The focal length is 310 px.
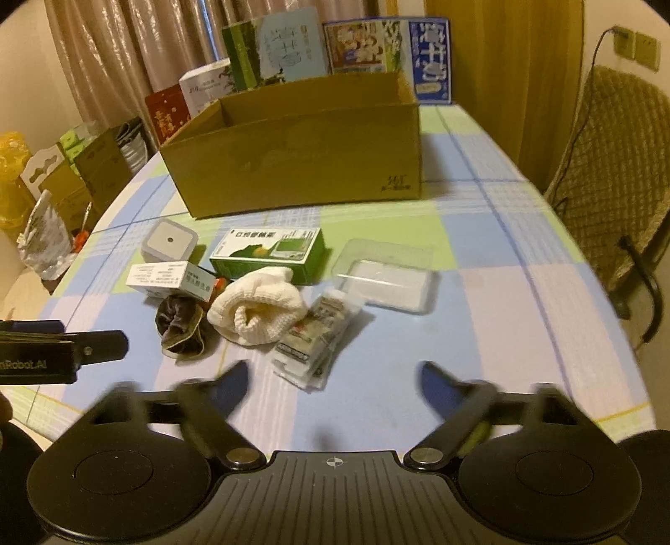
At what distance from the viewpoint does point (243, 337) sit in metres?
0.259

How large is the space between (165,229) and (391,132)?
0.972ft

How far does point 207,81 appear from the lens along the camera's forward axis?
1.806ft

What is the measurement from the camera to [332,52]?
55.1 centimetres

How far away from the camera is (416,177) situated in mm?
359

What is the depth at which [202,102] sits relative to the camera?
59.0cm

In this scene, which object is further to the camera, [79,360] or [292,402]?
[292,402]

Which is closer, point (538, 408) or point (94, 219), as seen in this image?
point (538, 408)

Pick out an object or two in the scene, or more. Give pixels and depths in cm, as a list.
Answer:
- snack packet (312, 341): 24.0 cm

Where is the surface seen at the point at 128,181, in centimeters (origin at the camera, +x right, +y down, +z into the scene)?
(-103.4, -54.5, 126.2)

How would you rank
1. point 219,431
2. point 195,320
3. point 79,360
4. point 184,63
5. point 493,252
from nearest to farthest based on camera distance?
point 219,431 < point 79,360 < point 195,320 < point 493,252 < point 184,63

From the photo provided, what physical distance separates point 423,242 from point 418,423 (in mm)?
197

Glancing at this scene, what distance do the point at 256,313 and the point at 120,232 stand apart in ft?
1.326

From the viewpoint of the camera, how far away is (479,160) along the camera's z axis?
17.20 inches

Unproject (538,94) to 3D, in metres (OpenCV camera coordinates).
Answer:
(0.594, -0.568, 0.632)

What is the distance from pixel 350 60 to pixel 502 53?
424 millimetres

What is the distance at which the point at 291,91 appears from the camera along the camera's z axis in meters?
0.459

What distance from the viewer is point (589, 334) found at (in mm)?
218
